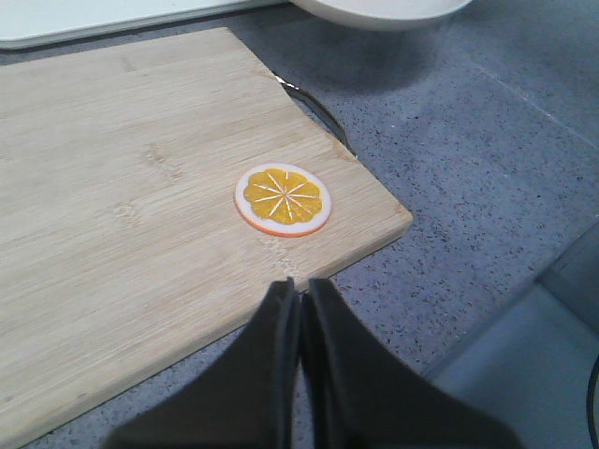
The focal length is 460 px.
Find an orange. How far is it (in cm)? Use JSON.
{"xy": [282, 198], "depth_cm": 27.4}
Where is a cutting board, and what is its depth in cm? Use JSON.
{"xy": [134, 264], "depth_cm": 23.4}
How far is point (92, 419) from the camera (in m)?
0.20
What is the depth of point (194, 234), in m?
0.25
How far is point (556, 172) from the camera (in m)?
0.37
